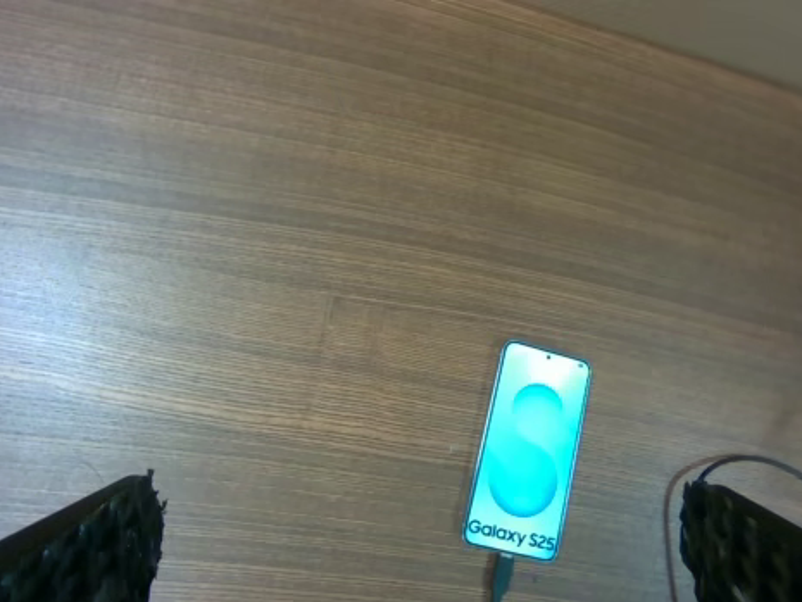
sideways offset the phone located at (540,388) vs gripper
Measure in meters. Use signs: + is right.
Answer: 0.080
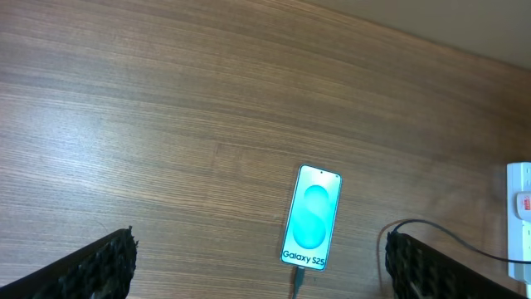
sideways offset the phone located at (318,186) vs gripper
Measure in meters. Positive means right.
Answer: 0.080
